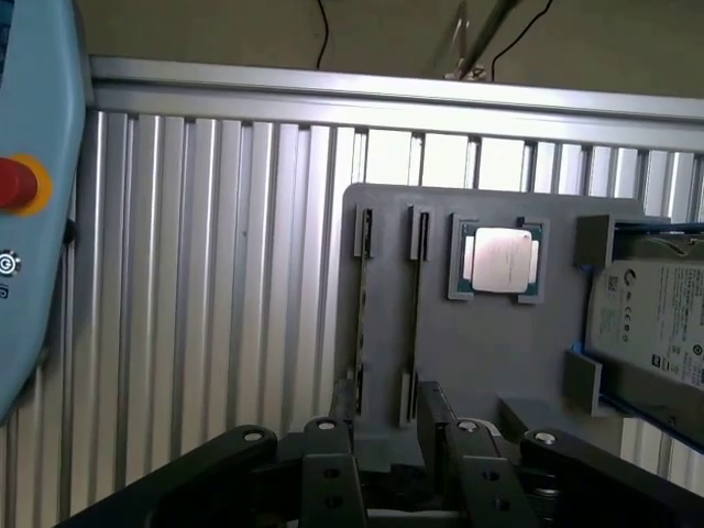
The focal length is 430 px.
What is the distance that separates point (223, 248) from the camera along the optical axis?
1.008 feet

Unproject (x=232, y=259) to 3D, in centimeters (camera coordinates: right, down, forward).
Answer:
(-8.4, -0.7, 30.8)

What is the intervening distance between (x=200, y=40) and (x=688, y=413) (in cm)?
126.0

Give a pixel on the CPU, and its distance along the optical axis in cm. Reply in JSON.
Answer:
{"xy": [501, 263], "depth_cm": 28.6}

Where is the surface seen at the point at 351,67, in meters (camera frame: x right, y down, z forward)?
(0.001, -0.521, 1.115)

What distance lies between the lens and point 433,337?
0.991ft

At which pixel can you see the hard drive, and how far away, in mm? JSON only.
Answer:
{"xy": [649, 319], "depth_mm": 237}

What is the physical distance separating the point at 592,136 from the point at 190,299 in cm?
30.7

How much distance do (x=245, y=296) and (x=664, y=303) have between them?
25.5 centimetres

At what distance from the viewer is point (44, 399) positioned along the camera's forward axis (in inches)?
12.27

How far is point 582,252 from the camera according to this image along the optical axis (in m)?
0.289

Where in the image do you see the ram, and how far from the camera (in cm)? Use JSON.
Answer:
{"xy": [415, 319], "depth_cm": 29.8}

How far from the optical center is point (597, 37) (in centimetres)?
113.6

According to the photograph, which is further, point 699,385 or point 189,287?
point 189,287

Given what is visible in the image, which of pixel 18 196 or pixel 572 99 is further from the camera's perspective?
pixel 572 99

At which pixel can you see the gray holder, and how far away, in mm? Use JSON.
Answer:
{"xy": [484, 352], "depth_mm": 303}

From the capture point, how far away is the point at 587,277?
30.0 centimetres

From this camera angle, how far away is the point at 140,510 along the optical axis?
0.074m

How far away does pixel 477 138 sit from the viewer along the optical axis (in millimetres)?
305

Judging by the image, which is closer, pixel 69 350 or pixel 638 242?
pixel 638 242

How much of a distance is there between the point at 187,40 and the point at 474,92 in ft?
3.538
